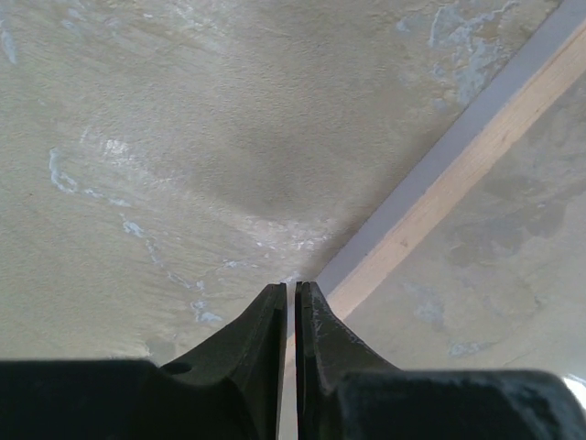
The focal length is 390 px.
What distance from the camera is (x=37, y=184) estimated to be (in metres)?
0.163

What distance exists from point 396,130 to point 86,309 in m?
0.164

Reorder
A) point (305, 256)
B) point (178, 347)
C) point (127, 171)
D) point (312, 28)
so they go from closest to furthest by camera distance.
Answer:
point (312, 28)
point (127, 171)
point (305, 256)
point (178, 347)

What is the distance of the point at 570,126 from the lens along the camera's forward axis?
0.528 feet

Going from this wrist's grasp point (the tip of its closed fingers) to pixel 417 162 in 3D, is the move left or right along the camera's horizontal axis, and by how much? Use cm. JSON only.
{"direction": "right", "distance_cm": 5.3}

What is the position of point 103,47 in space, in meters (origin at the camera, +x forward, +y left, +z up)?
(0.142, 0.066, 0.061)

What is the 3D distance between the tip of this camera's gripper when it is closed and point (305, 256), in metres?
0.037

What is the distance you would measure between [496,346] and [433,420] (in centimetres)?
22.0

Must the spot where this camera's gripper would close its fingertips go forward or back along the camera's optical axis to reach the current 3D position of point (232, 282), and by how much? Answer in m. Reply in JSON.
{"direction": "forward", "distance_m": 0.040}

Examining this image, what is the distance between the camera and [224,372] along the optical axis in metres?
0.069

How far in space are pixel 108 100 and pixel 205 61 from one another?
0.129 ft

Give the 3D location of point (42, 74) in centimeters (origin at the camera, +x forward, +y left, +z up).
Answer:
(14.5, 8.9, 5.2)

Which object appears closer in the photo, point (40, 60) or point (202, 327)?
point (40, 60)

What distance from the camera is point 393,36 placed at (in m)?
0.144

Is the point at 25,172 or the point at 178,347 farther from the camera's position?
the point at 178,347

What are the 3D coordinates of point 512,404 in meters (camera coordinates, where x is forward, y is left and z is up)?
(0.030, -0.017, -0.015)

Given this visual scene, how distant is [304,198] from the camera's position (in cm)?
17.1

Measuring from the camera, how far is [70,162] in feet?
0.523

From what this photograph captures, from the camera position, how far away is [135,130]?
0.155m

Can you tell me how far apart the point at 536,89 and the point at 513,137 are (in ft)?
0.067

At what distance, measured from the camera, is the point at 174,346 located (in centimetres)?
20.3

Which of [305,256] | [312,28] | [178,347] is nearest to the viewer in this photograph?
[312,28]

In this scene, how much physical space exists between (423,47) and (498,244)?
0.100 metres

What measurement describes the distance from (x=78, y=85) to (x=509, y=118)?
0.167m

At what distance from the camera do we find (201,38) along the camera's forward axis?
0.142 metres

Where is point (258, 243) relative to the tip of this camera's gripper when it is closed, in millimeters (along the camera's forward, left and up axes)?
(31, 15, 16)

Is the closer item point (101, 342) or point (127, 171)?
point (127, 171)
